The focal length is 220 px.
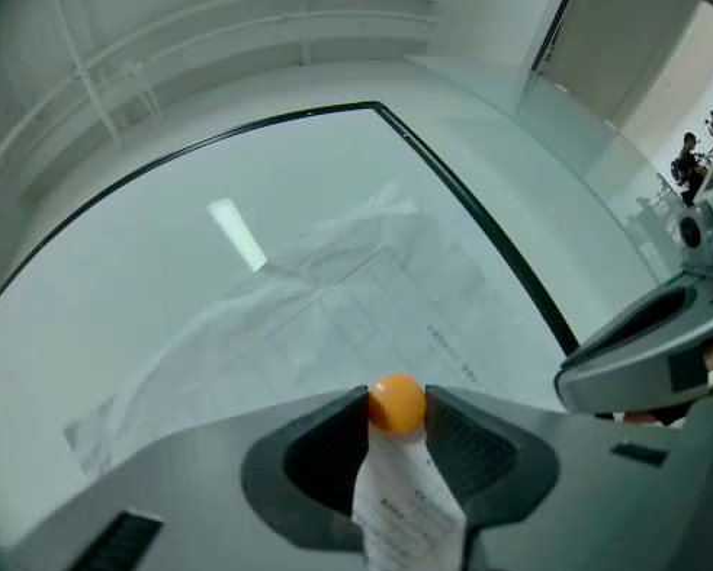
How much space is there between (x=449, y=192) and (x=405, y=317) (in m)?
0.131

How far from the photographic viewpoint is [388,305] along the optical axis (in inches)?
5.29

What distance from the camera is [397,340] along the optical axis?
12.6 centimetres

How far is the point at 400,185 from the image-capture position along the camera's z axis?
182 mm

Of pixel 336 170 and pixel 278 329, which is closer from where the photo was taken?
pixel 278 329

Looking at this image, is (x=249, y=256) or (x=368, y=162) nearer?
(x=249, y=256)

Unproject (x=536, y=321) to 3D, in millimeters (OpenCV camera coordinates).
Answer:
(134, 29, 130)

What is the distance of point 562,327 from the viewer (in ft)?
0.422

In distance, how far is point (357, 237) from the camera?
0.156 meters

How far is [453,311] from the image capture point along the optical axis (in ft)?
0.437

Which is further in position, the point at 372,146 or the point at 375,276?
the point at 372,146

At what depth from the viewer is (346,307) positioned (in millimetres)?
134

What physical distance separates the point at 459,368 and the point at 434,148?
0.243m

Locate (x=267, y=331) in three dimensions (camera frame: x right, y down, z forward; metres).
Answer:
(-0.053, 0.027, 0.127)

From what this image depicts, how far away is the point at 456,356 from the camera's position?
12.1 centimetres

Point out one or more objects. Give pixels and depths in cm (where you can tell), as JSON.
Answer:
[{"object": "paper", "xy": [407, 531]}, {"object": "magnet", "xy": [398, 401], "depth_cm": 10.7}]

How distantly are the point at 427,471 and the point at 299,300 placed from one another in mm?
124

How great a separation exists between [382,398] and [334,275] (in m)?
0.080
